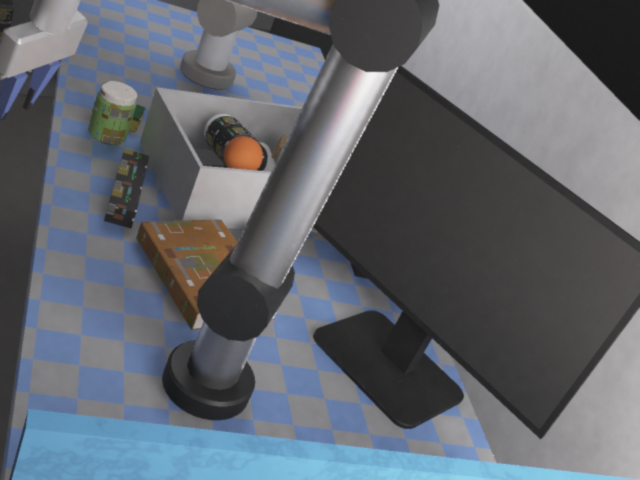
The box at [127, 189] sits 142cm from the camera.
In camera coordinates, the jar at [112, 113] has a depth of 153cm.
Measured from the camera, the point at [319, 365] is 129cm away.
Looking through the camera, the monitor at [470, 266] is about 121cm away.
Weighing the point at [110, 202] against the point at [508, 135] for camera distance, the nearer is the point at [110, 202].
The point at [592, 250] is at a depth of 108cm.
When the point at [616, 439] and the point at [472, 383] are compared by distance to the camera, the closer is the point at [616, 439].
